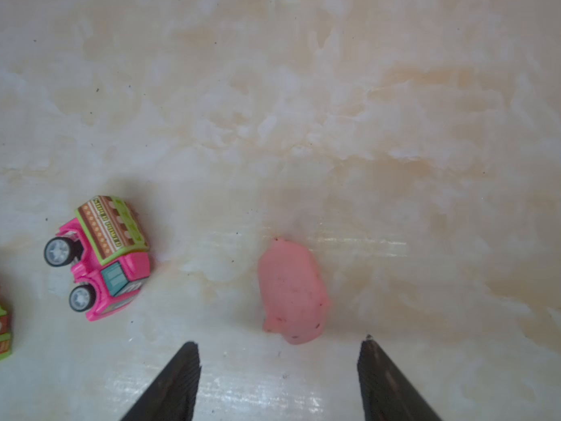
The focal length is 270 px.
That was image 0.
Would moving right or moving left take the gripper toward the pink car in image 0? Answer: left
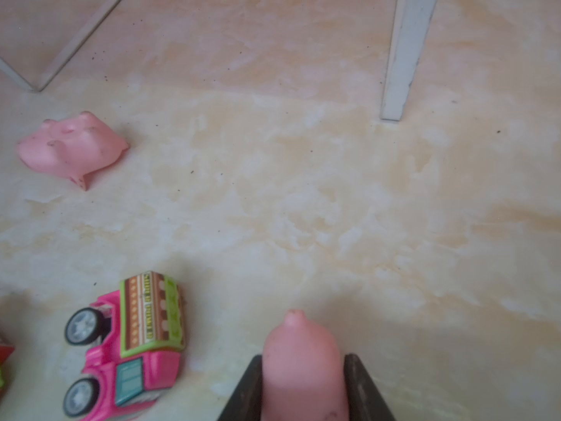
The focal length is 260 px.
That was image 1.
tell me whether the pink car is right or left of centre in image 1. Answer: left
